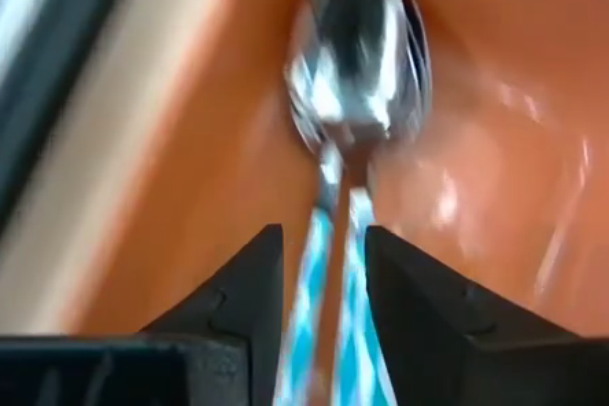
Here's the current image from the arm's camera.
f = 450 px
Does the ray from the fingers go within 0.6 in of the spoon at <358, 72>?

no

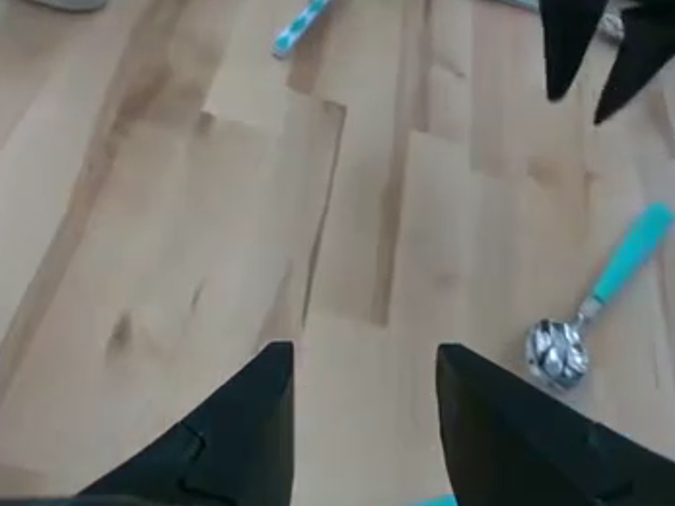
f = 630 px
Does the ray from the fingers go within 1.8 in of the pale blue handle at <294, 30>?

no

